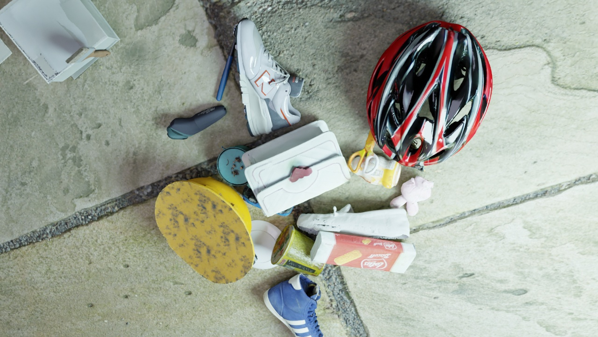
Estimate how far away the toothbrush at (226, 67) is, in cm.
90.0
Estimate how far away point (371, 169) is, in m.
0.87
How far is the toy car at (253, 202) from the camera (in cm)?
97.4
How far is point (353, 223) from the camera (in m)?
0.91
